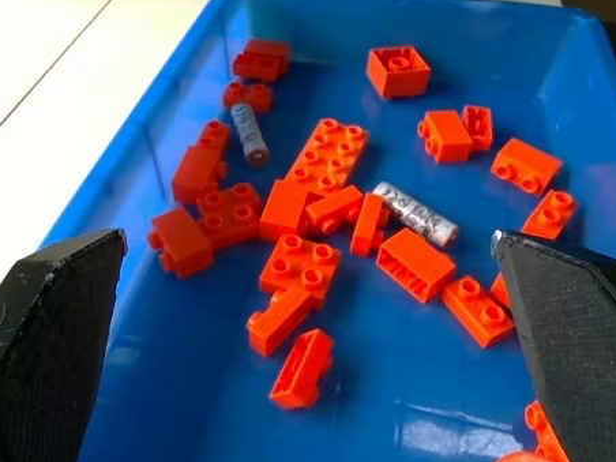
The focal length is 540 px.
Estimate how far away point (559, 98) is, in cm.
32.4
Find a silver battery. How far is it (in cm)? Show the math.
Position in the image: (408, 210)
Endpoints: (373, 190), (454, 239)
Apparent span = √((454 − 373)² + (239 − 190)²) = 95 px
Actual span ≈ 4.6 cm
Depth = focal length × actual span ÷ apparent span = 540 × 4.6 ÷ 95 = 26.1 cm
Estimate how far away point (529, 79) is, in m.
0.350
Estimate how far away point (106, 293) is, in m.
0.090
